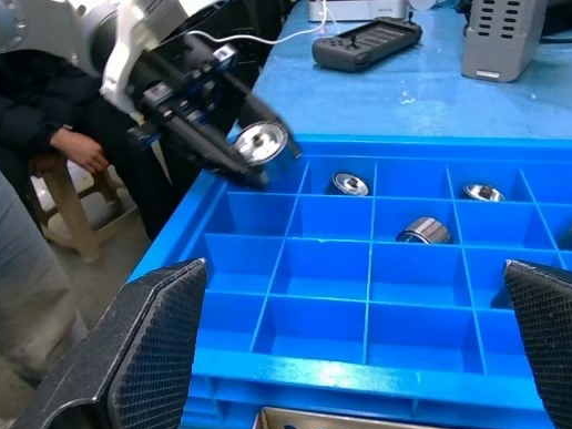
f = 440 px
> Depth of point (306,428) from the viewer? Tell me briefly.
Point (306,428) has a depth from the camera of 19.0 cm.
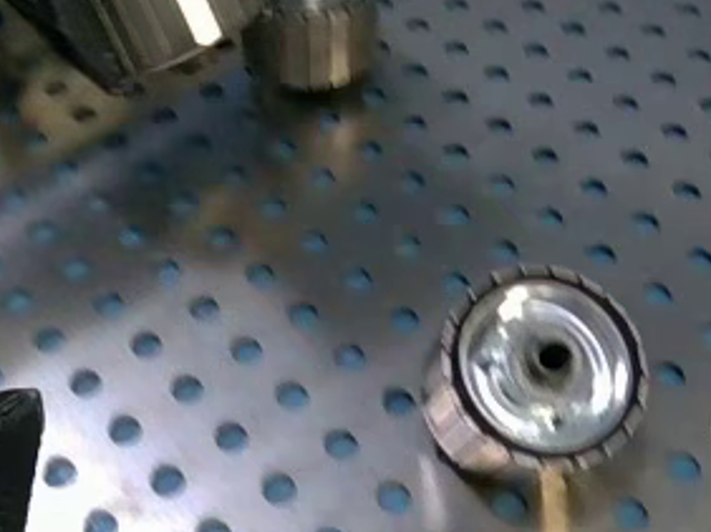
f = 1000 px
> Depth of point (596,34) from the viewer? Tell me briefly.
Point (596,34) has a depth from the camera of 28.4 cm.
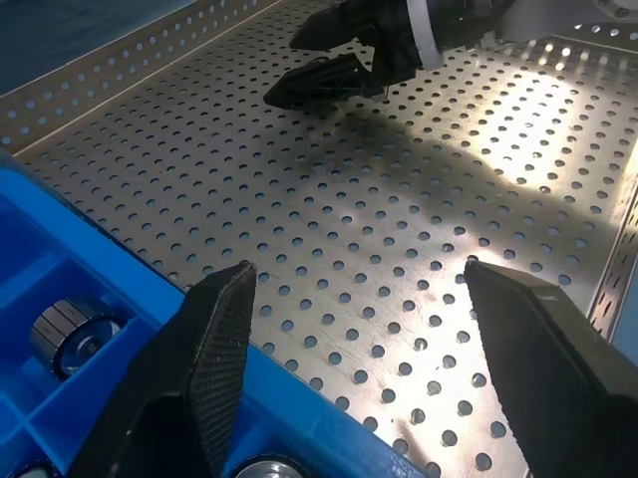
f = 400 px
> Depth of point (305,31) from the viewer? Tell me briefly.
Point (305,31) has a depth from the camera of 29.8 cm.
